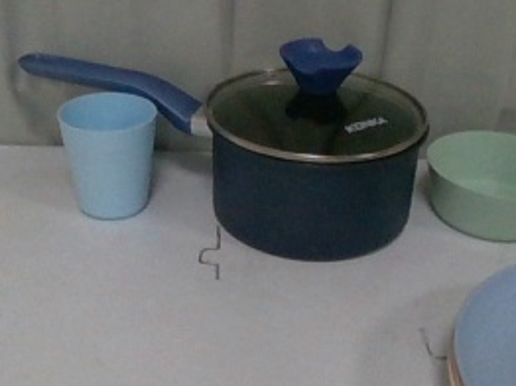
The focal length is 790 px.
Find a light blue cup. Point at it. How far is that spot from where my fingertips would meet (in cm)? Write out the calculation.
Where the fingertips would meet: pixel (291, 378), depth ≈ 10.2 cm
Light blue cup: pixel (107, 127), depth ≈ 64.0 cm
Ahead = object depth − fingertip depth = 64.0 − 10.2 = 53.8 cm
Right of the fingertips ≈ -10.2 cm
Down from the fingertips ≈ -9.1 cm
Straight-line distance = √(ahead² + right² + down²) = √(53.8² + (-10.2)² + (-9.1)²) = 55.5 cm
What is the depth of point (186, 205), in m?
0.65
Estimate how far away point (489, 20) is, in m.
0.64
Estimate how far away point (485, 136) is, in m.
0.68
